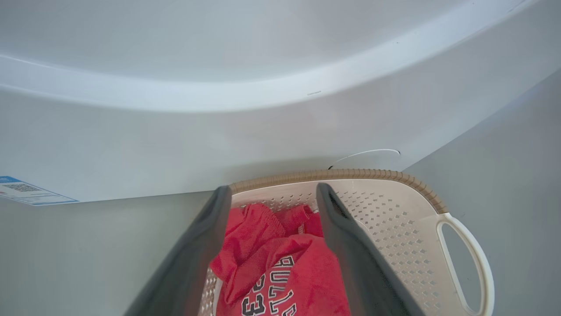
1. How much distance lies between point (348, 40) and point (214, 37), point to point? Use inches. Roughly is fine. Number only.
3
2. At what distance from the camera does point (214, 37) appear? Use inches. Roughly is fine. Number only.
5
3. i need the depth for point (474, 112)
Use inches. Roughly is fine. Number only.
8
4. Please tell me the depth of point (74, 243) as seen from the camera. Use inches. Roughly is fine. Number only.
12
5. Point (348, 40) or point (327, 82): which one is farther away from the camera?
point (327, 82)
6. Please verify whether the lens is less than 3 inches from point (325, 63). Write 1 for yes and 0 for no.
0
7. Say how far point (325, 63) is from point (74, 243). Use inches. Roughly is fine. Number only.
16
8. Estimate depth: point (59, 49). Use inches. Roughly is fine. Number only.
4
